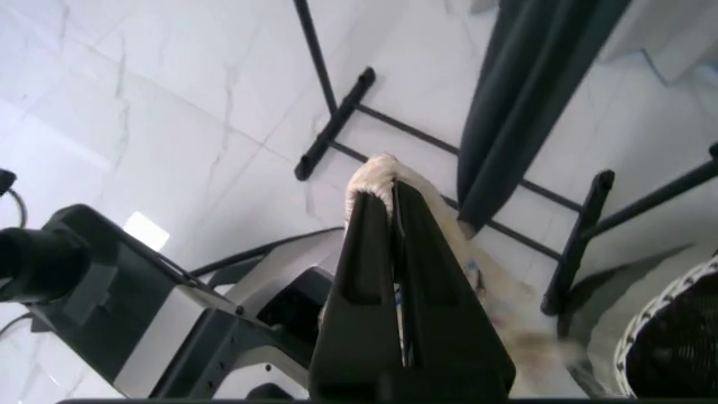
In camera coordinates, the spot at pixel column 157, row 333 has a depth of 0.413 metres.
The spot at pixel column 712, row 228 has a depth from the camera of 0.895 metres.
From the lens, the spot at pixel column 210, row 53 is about 1.211 metres away.
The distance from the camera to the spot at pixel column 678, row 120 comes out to 0.975 metres.
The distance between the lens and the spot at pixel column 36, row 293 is 0.411 metres.
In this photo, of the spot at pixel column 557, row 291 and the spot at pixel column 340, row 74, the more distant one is the spot at pixel column 340, row 74.
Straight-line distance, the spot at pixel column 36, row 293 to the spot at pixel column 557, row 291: 0.945 metres.
